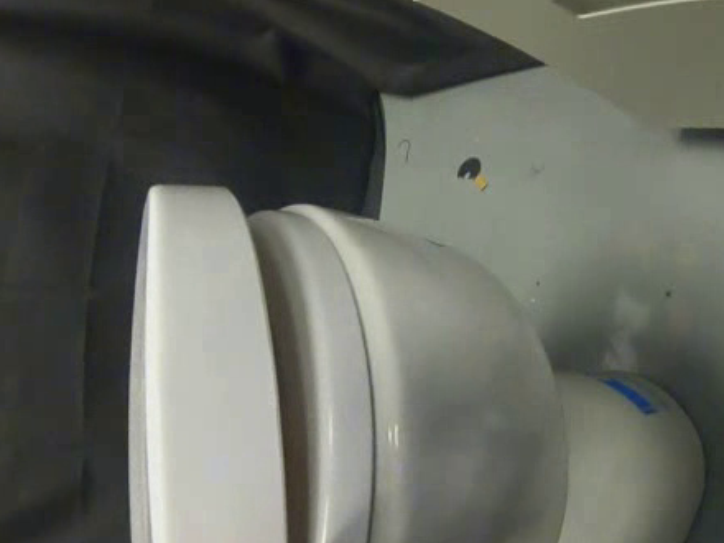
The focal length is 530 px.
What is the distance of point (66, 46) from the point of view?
760 mm

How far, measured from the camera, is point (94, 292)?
2.837ft

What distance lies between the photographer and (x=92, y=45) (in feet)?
2.546

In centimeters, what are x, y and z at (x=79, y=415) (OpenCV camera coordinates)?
(-54.5, 29.8, 88.3)

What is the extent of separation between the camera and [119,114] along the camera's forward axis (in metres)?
0.815

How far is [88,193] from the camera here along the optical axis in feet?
2.743

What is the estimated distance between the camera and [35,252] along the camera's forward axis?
2.645ft

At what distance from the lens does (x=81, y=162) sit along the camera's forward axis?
821 millimetres

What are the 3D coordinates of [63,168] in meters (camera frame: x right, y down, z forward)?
(-0.507, -0.233, 0.808)

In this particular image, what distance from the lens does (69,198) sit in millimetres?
822

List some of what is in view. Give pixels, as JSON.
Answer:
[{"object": "white ceramic bowl", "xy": [440, 430]}, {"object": "white plastic toilet lid", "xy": [201, 430]}]
